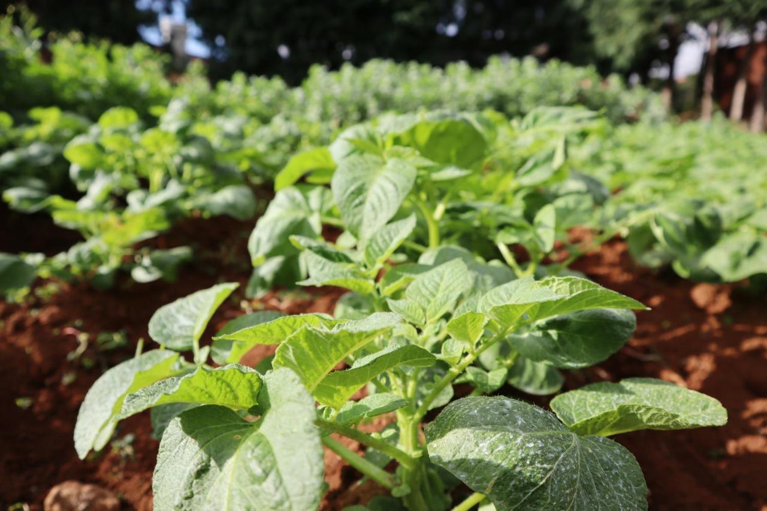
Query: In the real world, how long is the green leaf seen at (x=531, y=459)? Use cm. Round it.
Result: Best guess, 9 centimeters.
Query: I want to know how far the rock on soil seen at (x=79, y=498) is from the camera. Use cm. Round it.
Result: Maybe 40 centimeters.
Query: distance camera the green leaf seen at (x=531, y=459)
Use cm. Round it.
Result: 26 centimeters or so.
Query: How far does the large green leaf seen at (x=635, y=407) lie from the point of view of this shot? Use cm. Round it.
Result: I'd estimate 29 centimeters.
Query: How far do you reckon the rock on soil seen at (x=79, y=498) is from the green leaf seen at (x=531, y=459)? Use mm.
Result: About 280 millimeters, straight-line.
